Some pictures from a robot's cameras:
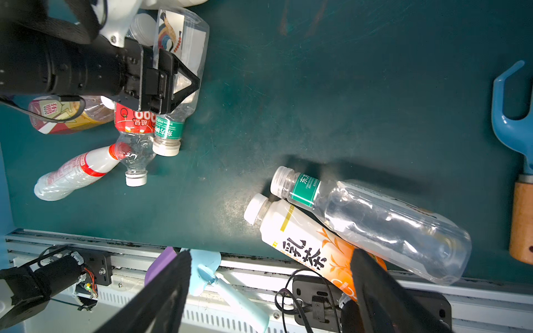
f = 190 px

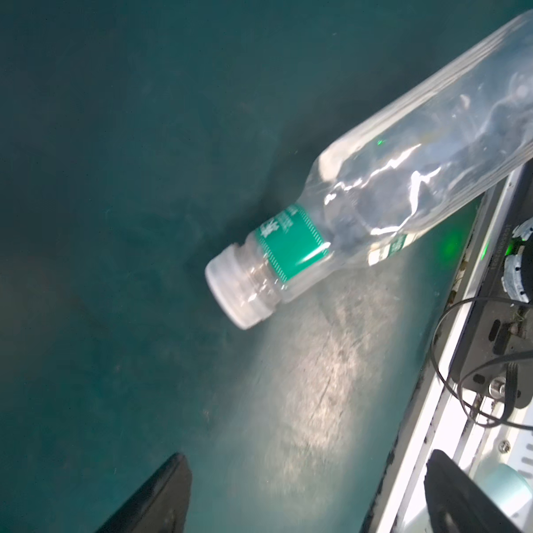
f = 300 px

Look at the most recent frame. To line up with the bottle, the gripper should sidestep right.
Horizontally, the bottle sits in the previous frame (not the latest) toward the right.
